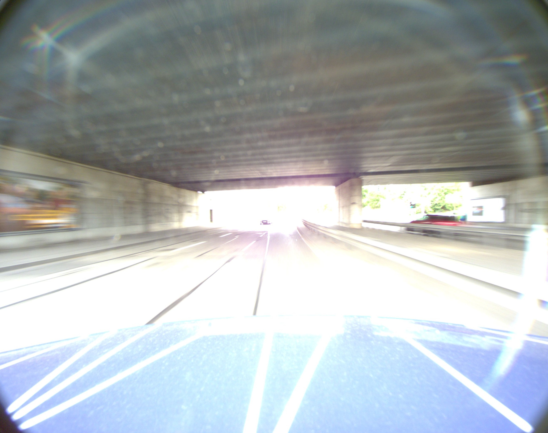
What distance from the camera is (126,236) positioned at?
14931 mm

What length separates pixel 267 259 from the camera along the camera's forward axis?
7.38m

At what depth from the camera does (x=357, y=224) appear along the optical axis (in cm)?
1799

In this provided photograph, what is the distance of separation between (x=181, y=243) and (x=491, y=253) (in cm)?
1410

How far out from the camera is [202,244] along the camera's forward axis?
39.6 feet

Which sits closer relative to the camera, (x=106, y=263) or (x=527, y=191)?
(x=106, y=263)

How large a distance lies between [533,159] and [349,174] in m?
11.6

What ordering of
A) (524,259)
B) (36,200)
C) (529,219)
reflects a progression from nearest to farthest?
(524,259), (36,200), (529,219)

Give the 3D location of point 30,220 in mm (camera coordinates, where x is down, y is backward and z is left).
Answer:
(85, -9421, 11985)

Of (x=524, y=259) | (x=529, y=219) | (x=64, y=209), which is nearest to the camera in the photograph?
(x=524, y=259)

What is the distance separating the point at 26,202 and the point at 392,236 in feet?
63.8

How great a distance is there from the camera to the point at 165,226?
1962cm

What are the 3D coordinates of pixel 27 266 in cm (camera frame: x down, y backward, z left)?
(163, -652, 840)

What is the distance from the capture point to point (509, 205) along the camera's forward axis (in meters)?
19.2

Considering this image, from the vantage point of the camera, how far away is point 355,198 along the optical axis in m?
17.9

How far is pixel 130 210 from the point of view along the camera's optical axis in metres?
15.5

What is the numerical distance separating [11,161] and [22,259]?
4973mm

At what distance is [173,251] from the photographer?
9.62m

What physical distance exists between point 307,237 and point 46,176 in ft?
47.3

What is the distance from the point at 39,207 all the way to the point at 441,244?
19.6 meters

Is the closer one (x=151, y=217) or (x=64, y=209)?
(x=64, y=209)

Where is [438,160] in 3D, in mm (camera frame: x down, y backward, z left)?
(-3965, -13229, -11242)
